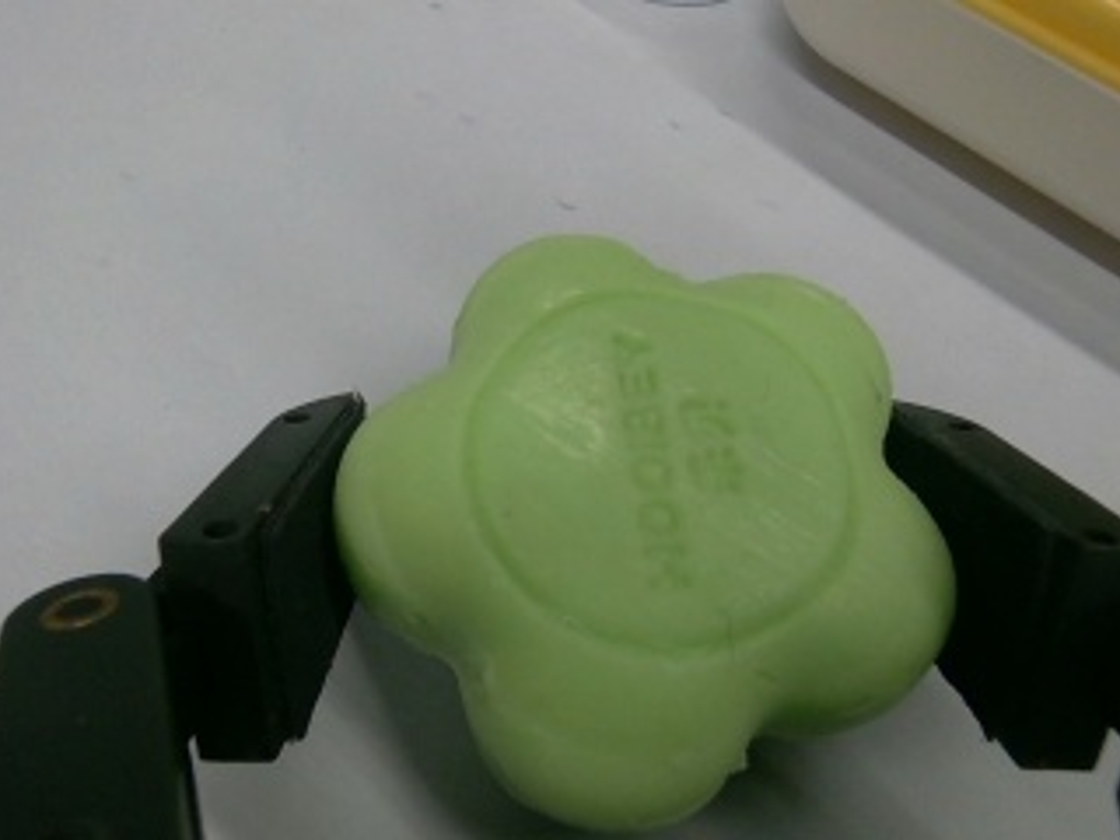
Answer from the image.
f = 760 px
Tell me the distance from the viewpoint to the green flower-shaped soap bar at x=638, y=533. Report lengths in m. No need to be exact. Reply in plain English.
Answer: From where the picture was taken, the green flower-shaped soap bar at x=638, y=533 is about 0.07 m away.
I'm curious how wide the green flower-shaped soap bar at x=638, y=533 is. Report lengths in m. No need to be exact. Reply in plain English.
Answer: Measured across, the green flower-shaped soap bar at x=638, y=533 comes to 0.05 m.
